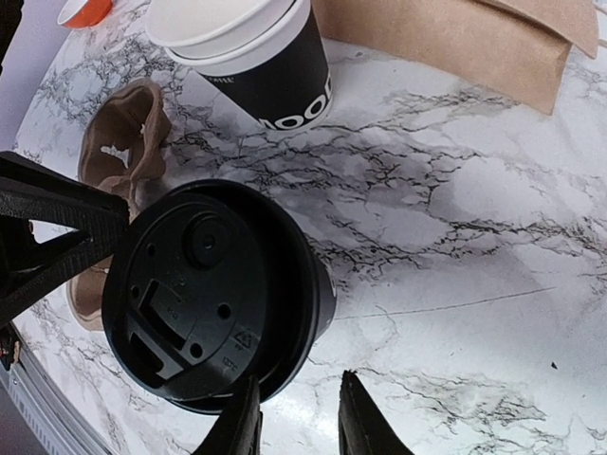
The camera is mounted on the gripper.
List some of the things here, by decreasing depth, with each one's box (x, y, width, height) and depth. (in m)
1. brown cardboard cup carrier: [67, 79, 105, 252], 0.287 m
2. brown paper bag: [313, 0, 285, 114], 0.167 m
3. black paper cup: [166, 0, 166, 131], 0.165 m
4. black plastic cup lid: [102, 180, 233, 233], 0.099 m

